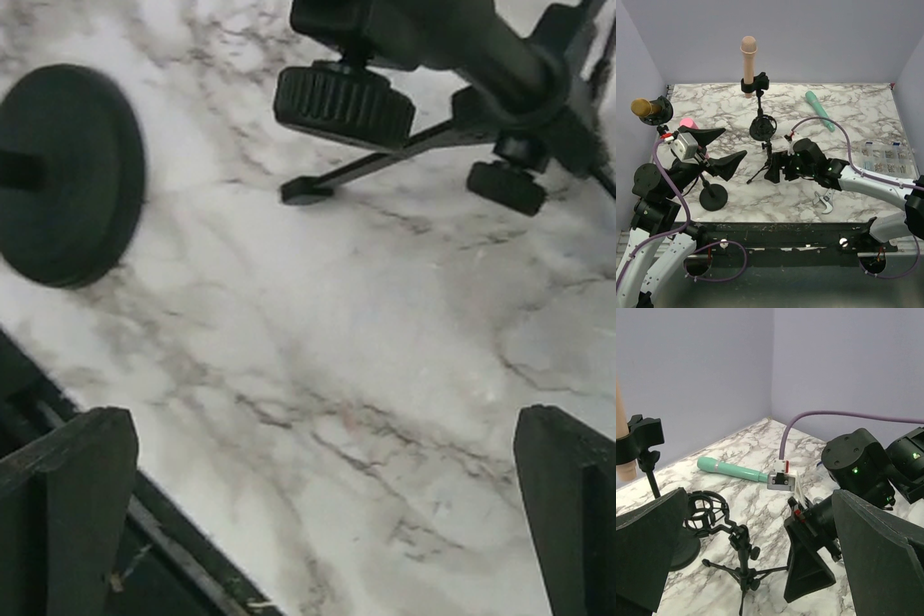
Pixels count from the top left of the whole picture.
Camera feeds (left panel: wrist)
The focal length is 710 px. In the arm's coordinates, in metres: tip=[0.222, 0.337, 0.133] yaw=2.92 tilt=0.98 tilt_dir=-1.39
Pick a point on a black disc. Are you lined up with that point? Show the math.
Black disc: at (62, 173)
Spot straight below the gripper: (506, 383)
Offset right in the image ≈ -0.206 m
Offset up in the image ≈ 0.094 m
Image right, in the arm's axes = (cos(yaw), sin(yaw)) = (cos(2.92), sin(2.92)) = (-0.976, 0.220)
Image up, in the arm's axes = (-sin(yaw), cos(yaw)) = (-0.220, -0.976)
Move = offset right × image right + offset up × image up = -0.206 × (-0.976, 0.220) + 0.094 × (-0.220, -0.976) = (0.180, -0.137) m
Goal = tip + move = (0.222, 0.337) + (0.180, -0.137) = (0.402, 0.200) m
Length of the move = √(0.180² + (-0.137)²) = 0.226 m
Lined up (within 0.02 m)? 0.226 ≥ 0.02, so no
